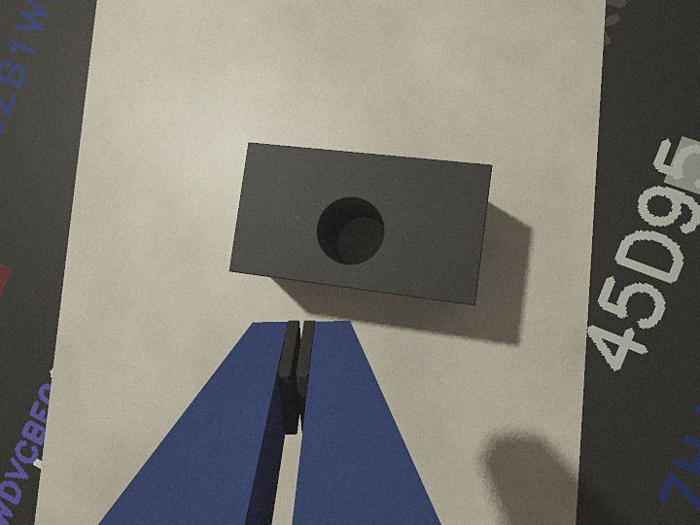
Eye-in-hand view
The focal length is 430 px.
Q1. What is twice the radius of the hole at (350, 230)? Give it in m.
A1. 0.026

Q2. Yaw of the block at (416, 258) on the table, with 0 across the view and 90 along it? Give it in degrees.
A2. 8

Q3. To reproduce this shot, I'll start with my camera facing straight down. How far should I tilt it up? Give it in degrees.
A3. 9

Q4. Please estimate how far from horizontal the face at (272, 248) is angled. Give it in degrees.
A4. 0

